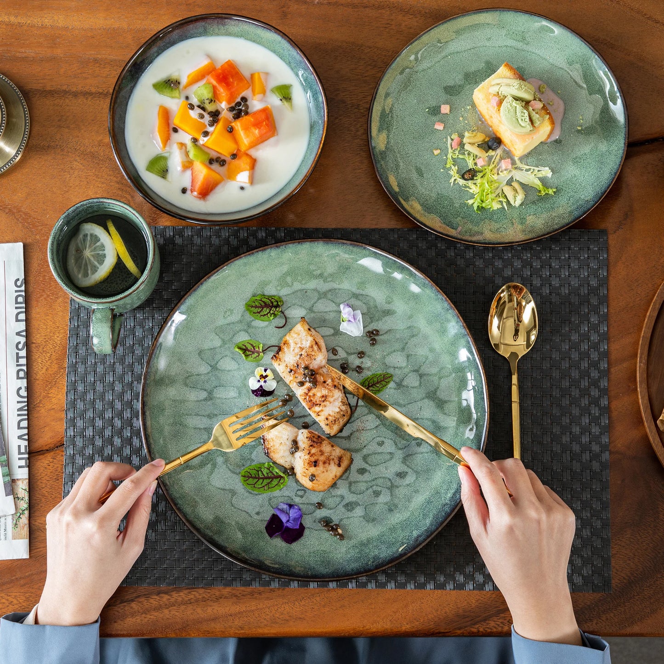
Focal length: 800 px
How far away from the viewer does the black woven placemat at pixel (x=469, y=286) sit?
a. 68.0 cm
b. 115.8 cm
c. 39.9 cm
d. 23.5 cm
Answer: a
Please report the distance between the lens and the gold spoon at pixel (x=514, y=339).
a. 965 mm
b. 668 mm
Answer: b
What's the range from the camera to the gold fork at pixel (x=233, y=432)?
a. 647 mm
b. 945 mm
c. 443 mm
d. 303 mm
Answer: a
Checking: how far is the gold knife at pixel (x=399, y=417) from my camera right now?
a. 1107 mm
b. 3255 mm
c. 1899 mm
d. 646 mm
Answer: d
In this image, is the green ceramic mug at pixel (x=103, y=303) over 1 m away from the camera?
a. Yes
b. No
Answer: b
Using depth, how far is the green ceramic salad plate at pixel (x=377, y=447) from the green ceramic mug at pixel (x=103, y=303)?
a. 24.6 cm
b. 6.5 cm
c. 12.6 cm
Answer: a
